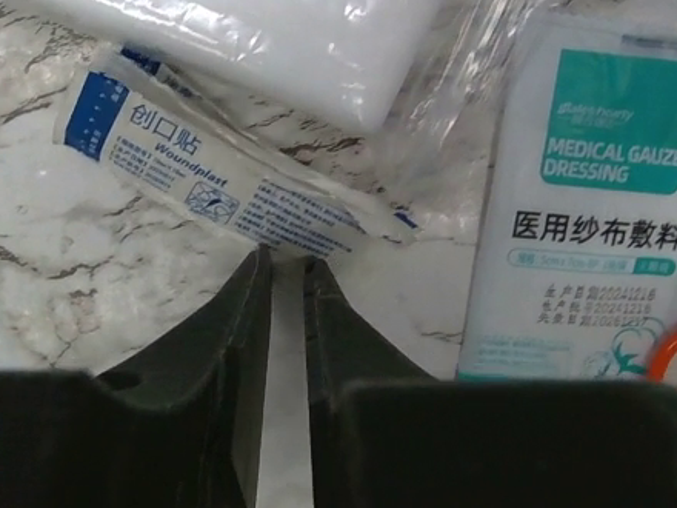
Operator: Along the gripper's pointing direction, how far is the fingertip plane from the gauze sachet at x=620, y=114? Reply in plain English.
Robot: In the gripper's forward direction, the gap from the tips to the gauze sachet at x=620, y=114 measures 2.6cm.
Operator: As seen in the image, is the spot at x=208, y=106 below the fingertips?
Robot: No.
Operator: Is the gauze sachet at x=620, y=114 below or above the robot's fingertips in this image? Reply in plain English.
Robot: In the image, the gauze sachet at x=620, y=114 is above the robot's fingertips.
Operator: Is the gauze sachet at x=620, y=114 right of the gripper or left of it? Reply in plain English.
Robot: The gauze sachet at x=620, y=114 lies to the gripper's right.
